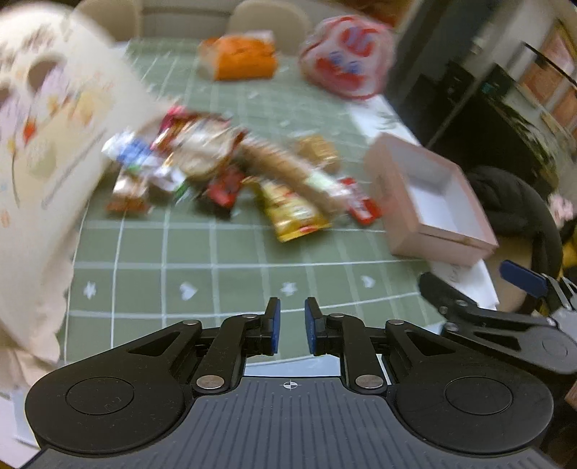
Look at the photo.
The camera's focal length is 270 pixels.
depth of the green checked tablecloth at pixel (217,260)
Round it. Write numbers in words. twenty-six centimetres
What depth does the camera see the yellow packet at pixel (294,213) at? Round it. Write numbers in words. twenty-eight centimetres
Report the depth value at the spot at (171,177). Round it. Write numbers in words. twenty-eight centimetres
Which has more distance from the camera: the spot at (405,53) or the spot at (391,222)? the spot at (405,53)
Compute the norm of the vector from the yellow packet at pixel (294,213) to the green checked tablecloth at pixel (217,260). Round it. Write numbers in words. nine centimetres
